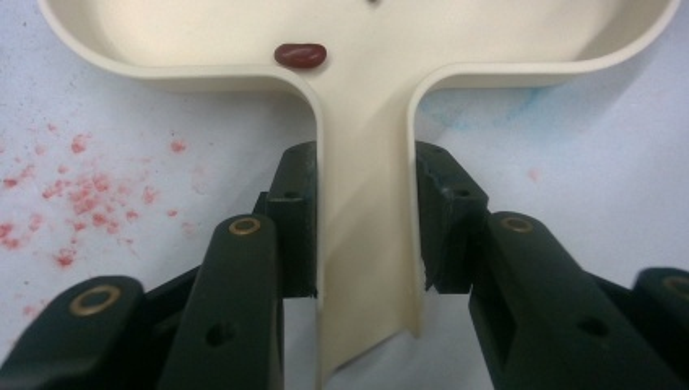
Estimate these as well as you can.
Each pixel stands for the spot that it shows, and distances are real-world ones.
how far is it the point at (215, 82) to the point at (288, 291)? Roughly 0.06 m.
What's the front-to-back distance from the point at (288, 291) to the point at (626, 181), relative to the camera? Roughly 0.03 m.
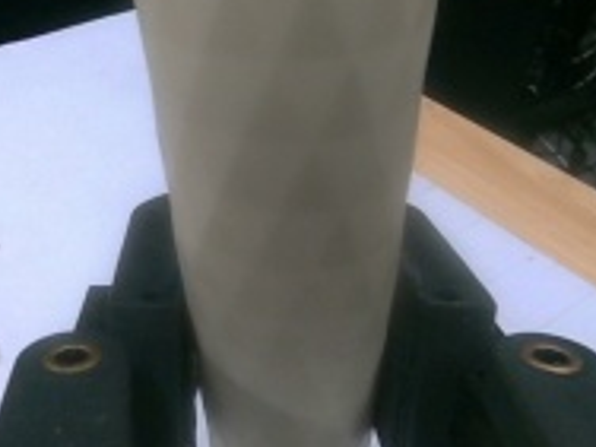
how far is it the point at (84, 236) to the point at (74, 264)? Roughly 0.02 m.
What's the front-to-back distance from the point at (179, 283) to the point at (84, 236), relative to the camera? Roughly 0.23 m.
